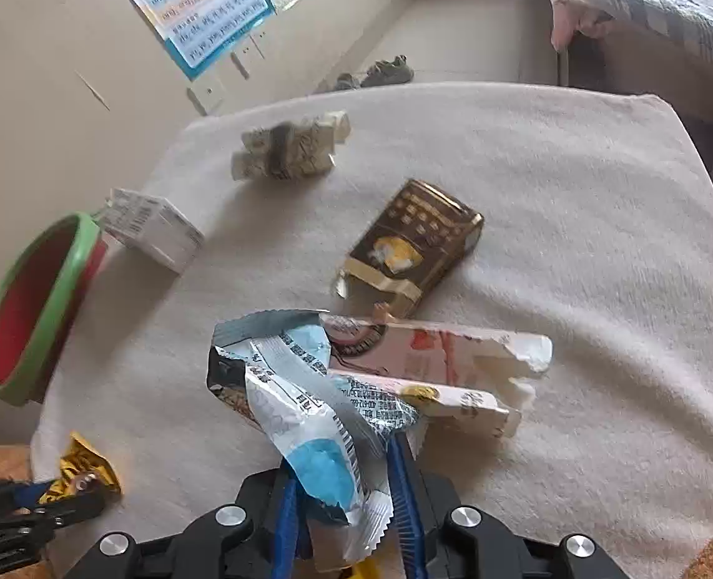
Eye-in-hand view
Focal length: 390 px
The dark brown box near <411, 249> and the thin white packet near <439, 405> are 9 centimeters apart.
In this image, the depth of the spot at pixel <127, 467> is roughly 21 centimeters.
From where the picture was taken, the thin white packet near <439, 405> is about 14 centimeters away.
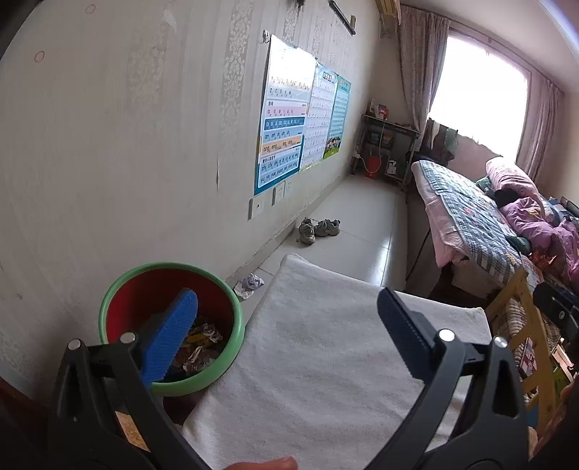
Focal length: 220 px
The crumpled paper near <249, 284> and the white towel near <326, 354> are 69 centimeters apart.
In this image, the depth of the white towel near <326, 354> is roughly 30 centimeters.
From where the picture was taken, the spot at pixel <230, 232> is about 77 centimeters away.
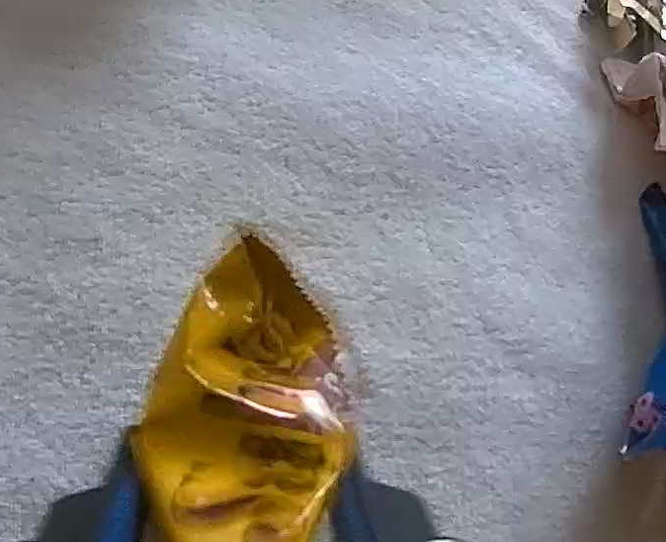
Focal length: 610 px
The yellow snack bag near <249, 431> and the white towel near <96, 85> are 9 centimeters apart.
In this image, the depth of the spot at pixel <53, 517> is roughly 8 centimeters.
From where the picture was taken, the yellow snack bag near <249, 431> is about 10 centimeters away.
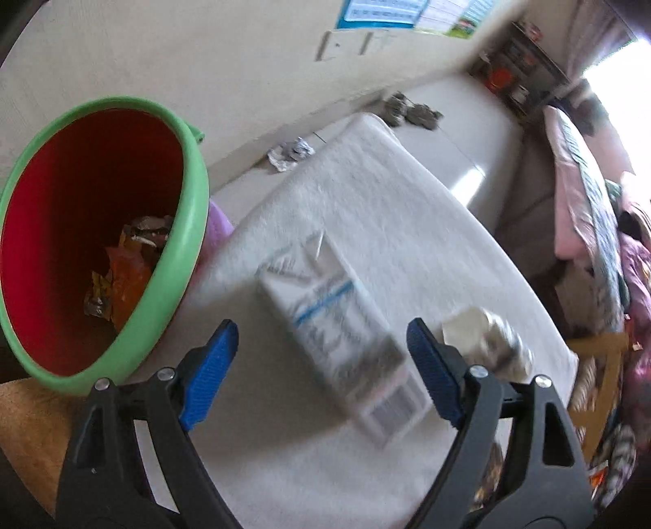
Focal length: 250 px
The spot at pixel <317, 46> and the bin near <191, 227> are 55 centimeters apart.
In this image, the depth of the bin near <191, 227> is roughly 12 centimeters.
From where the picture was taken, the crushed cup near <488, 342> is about 14 centimeters away.
